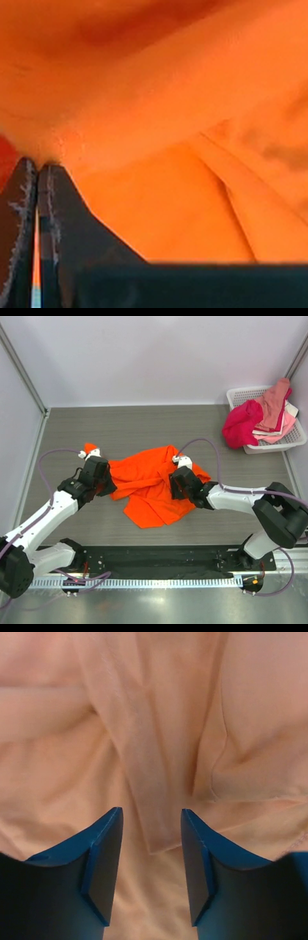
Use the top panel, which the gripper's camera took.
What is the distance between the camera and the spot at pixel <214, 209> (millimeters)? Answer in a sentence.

In camera coordinates, the spot at pixel <214, 209> has a depth of 298 millimeters.

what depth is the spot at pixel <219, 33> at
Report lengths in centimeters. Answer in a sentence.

From the viewpoint of this photo, the spot at pixel <219, 33> is 22.8 centimeters away.

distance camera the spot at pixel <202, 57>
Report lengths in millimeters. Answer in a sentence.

The depth of the spot at pixel <202, 57> is 223 millimeters.

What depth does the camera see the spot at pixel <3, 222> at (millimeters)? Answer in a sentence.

The spot at pixel <3, 222> lies at roughly 100 millimeters from the camera.

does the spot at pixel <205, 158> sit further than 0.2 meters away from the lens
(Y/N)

Y.

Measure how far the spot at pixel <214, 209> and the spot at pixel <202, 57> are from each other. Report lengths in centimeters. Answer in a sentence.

Between the spot at pixel <214, 209> and the spot at pixel <202, 57>, the distance is 9.7 centimeters.

